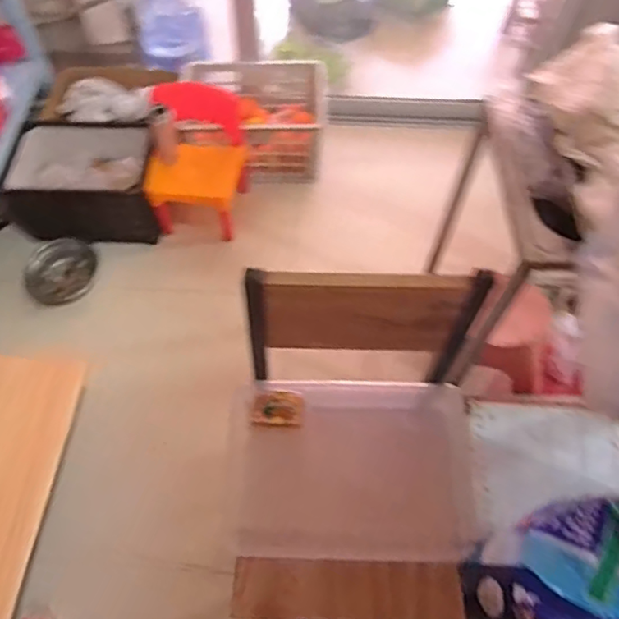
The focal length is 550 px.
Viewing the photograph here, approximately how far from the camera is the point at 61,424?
1210 mm

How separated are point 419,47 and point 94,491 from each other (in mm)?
1957

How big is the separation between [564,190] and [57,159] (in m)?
1.418

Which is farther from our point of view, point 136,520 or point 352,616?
point 136,520

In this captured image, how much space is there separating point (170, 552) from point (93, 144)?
1.200 m

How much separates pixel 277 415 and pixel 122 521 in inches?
29.36

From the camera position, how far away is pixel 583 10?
5.182ft

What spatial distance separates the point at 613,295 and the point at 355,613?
25.75 inches

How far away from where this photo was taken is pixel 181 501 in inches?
55.34

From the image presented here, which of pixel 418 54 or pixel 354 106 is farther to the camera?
pixel 418 54

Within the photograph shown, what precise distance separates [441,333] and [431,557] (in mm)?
391

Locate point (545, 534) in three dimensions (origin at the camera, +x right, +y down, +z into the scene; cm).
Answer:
(34.0, 32.6, 81.6)

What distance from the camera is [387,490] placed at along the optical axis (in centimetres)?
98.2

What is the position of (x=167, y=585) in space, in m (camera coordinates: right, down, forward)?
(-0.338, 0.654, 1.304)

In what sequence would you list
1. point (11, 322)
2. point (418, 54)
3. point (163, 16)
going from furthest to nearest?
point (418, 54) → point (163, 16) → point (11, 322)

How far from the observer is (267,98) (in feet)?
6.223

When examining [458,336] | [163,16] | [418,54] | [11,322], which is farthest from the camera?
[418,54]

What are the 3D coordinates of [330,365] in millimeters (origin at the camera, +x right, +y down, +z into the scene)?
(55, 154, 1526)

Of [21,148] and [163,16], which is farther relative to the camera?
[163,16]

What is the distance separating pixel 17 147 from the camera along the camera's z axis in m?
1.611

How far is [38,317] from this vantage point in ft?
5.379

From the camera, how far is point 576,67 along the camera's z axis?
951 mm

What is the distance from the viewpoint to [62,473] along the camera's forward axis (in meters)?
1.474
